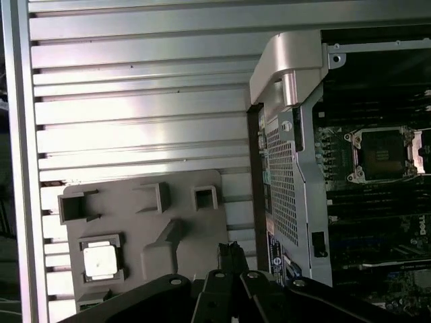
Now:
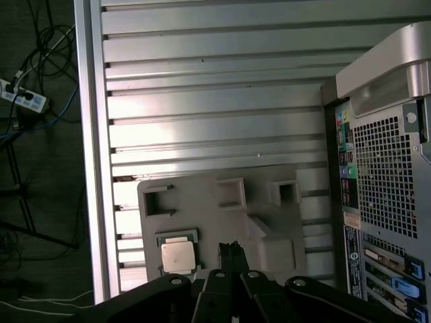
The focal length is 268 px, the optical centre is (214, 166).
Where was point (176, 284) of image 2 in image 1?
on the gripper
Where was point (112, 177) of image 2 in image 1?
[40, 182]
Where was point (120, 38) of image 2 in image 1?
[50, 44]
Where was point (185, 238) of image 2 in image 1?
[107, 242]
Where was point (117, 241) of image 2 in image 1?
[44, 245]
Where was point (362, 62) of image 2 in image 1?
[259, 70]
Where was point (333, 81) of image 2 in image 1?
[249, 86]
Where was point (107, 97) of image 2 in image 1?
[35, 103]
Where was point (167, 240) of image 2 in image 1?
[90, 244]
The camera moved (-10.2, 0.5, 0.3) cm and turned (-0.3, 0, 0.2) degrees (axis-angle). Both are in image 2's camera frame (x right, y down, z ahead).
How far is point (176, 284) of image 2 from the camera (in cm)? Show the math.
In image 1: it moves with the camera, so can't triangulate
Depth by eye ≈ 10.6 cm
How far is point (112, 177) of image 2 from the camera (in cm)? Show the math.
In image 1: (40, 182)
Lens distortion: small
Corrected for the turn = (40, 182) rotated by (0.3, 0, -0.2) degrees = (40, 181)
Shift in x = 40 − 112 = -72 px
Pixels from centre = 40 − 214 = -174 px
Depth = (focal length × move right − pixels from centre × move ahead) / shift = (268 × (-10.2) − (-174) × 0.3) / (-72) = (-2733.6 − (-52.2)) / (-72) = -2681.4 / (-72) = 37.2 cm
